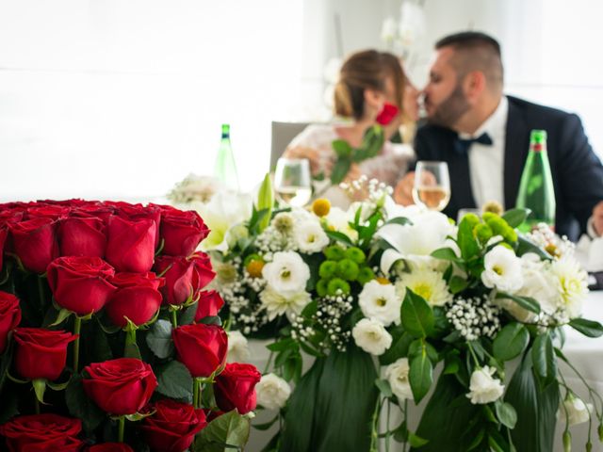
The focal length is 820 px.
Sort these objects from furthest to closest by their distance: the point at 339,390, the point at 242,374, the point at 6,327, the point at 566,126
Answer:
the point at 566,126, the point at 339,390, the point at 242,374, the point at 6,327

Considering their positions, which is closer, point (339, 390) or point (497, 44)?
point (339, 390)

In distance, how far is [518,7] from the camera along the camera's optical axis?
142 inches

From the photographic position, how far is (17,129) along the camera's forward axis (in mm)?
2664

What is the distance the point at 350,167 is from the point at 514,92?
148 cm

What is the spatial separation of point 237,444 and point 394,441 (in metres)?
0.48

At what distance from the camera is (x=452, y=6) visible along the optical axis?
3.92 meters

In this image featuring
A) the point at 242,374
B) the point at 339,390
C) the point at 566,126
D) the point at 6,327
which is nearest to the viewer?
the point at 6,327

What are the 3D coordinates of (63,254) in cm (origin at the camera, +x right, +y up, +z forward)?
(-14, -2, 48)

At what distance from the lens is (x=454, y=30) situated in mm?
3896

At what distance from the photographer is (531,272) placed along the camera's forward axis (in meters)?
0.93

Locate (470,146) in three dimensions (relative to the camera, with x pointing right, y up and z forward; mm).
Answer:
(578, 272, 2785)

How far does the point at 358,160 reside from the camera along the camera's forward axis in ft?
8.25

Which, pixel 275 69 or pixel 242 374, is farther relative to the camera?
pixel 275 69

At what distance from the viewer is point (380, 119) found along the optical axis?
8.89 feet

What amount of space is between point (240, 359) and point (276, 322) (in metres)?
0.08

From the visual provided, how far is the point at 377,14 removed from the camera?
13.4 feet

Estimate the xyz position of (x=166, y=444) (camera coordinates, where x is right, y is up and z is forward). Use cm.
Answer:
(-8, -13, 48)

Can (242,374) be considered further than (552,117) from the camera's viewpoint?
No

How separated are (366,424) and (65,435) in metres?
0.50

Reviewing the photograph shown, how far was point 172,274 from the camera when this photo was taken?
1.63 ft

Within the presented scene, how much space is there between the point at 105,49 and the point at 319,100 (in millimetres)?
1178

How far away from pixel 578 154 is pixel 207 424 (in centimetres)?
236
